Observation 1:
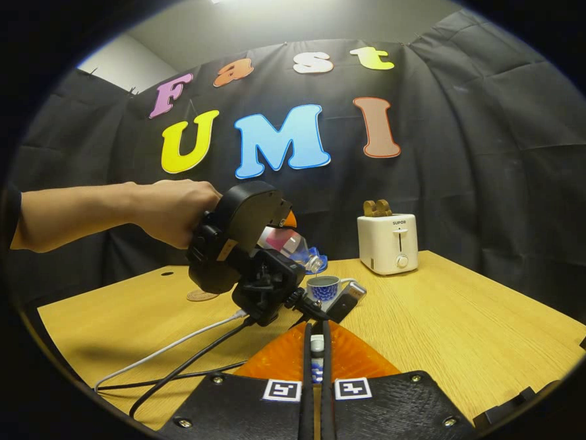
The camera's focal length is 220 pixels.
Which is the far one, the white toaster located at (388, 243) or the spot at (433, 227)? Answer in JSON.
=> {"answer": "spot at (433, 227)"}
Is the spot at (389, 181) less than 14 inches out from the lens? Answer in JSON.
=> {"answer": false}
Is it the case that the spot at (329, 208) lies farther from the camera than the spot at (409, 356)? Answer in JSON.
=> {"answer": true}
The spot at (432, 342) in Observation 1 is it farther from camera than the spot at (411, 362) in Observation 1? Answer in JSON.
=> {"answer": true}
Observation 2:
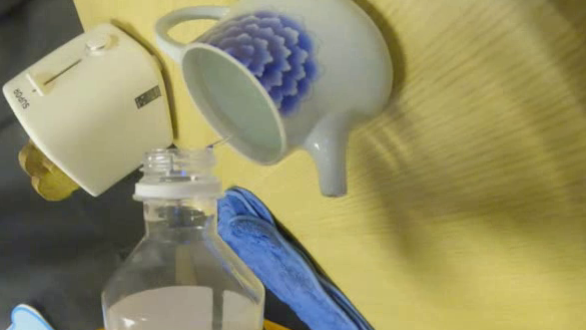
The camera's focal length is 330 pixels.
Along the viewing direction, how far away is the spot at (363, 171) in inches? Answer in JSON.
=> {"answer_in": 8.9}
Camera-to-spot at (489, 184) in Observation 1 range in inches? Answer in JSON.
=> {"answer_in": 19.0}
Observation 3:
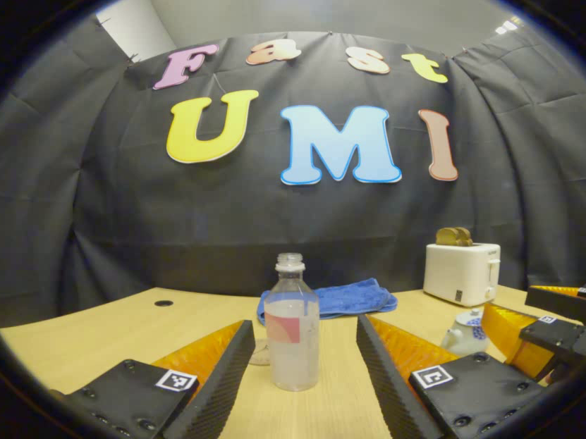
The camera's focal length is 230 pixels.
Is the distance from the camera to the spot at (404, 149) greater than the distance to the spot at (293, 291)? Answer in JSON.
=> {"answer": true}
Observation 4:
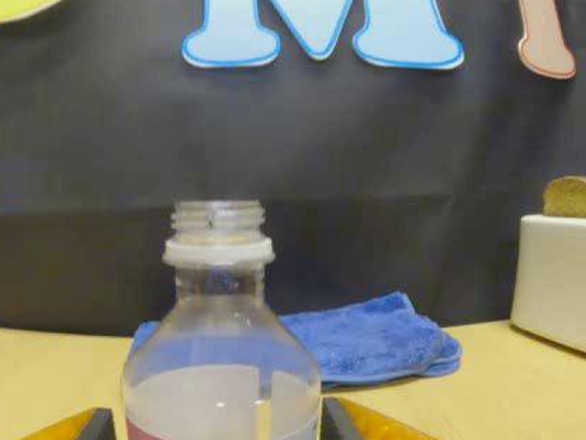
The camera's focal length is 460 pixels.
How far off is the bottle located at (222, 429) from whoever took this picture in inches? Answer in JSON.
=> {"answer_in": 4.4}
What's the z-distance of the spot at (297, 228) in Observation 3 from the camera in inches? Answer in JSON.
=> {"answer_in": 26.4}
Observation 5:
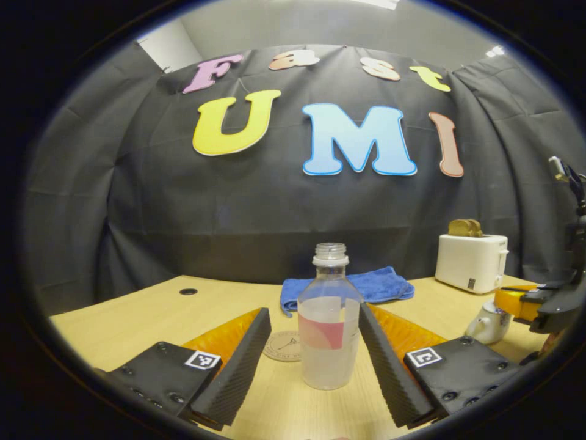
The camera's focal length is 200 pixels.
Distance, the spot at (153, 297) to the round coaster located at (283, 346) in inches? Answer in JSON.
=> {"answer_in": 17.4}
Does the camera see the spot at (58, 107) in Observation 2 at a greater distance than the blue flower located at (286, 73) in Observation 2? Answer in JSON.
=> {"answer": true}
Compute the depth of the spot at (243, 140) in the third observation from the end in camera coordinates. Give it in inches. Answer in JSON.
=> {"answer_in": 27.8}
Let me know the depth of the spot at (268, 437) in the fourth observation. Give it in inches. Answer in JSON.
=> {"answer_in": 4.5}
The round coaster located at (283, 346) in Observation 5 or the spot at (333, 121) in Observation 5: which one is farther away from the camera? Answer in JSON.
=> {"answer": "spot at (333, 121) in Observation 5"}
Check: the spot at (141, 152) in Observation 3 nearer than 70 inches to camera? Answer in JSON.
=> {"answer": true}
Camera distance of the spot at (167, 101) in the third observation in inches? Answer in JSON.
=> {"answer_in": 29.6}
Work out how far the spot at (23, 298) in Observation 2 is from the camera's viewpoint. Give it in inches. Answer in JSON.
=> {"answer_in": 13.3}
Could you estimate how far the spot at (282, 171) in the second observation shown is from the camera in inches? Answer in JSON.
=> {"answer_in": 12.6}
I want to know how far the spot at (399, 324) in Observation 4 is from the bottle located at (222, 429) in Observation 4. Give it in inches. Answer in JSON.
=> {"answer_in": 16.9}
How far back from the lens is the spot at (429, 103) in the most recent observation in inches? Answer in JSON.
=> {"answer_in": 21.4}
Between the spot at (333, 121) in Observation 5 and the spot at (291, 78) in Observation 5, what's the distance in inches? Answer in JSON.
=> {"answer_in": 13.3}
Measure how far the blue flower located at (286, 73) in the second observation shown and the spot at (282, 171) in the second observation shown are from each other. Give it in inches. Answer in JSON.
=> {"answer_in": 8.8}
